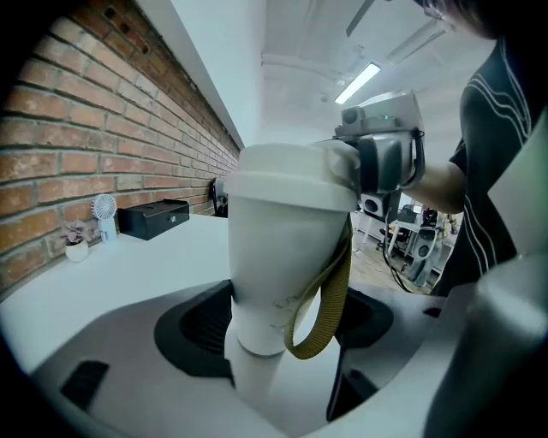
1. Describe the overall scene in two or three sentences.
A pale cup with a lid and a strap fills the middle of a wide-angle view, with a white tabletop behind it. A brick wall runs along the left, near a small potted plant, a little fan and a dark box. On the right, a person in a dark top with light curved lines stands in a room with a bright ceiling light.
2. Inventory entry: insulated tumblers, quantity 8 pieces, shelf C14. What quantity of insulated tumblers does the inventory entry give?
8 pieces
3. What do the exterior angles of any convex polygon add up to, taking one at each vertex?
They always add up to 360 degrees.
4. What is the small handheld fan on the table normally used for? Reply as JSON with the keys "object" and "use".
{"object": "handheld fan", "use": "blowing air to cool a person"}
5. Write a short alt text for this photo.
A white tumbler with an olive strap stands in front of a wrist camera, beside a brick wall and a white table.
6. Find the distance between the bottle at pixel <287, 249> and the camera. Use inches. A rough figure will do.
3 inches
